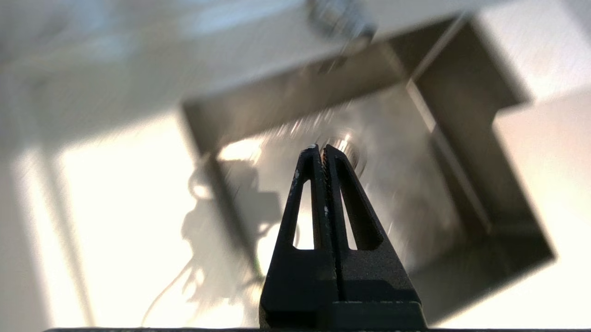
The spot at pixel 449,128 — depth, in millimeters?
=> Somewhere near 649 mm.
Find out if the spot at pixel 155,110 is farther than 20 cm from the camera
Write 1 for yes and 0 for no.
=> 1
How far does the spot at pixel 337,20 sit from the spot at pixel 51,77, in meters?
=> Estimated: 0.395 m.
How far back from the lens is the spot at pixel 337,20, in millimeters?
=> 451 mm or so.
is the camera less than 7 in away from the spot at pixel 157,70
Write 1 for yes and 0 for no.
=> 0
